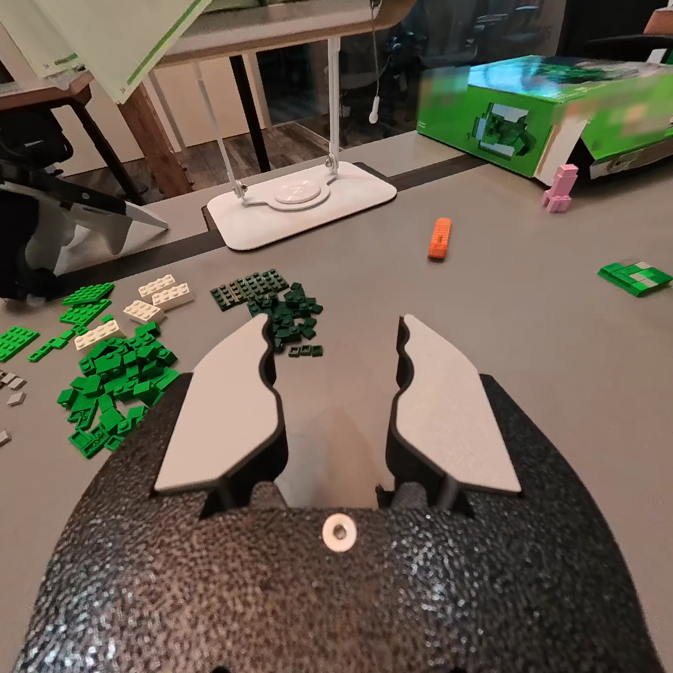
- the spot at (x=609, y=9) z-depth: 898 millimeters
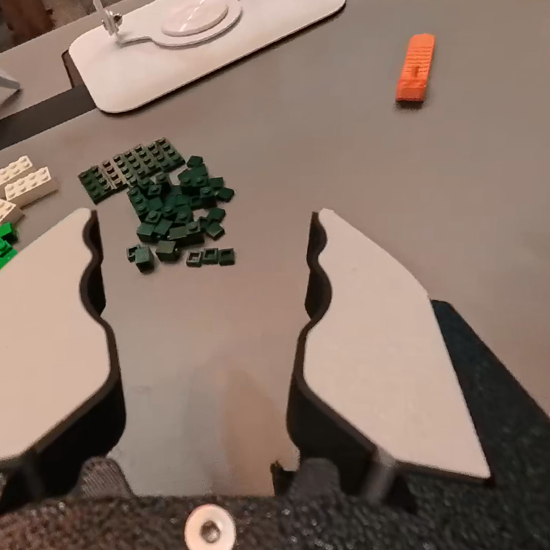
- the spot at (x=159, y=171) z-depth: 259 millimeters
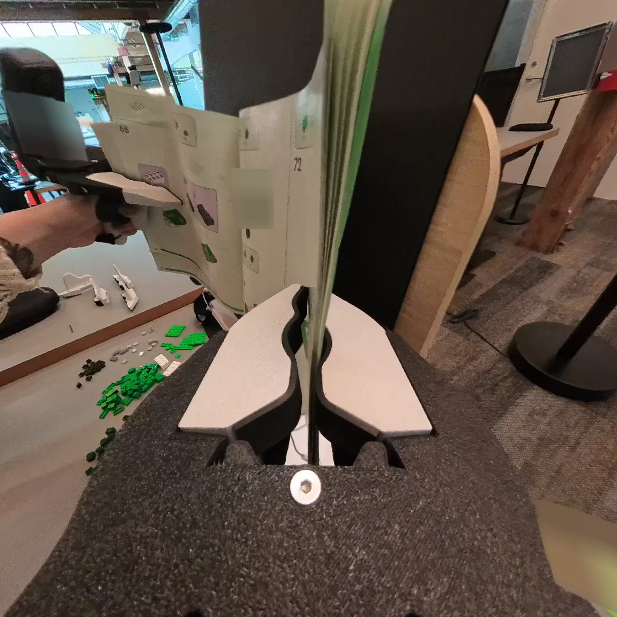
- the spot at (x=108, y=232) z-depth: 342 millimeters
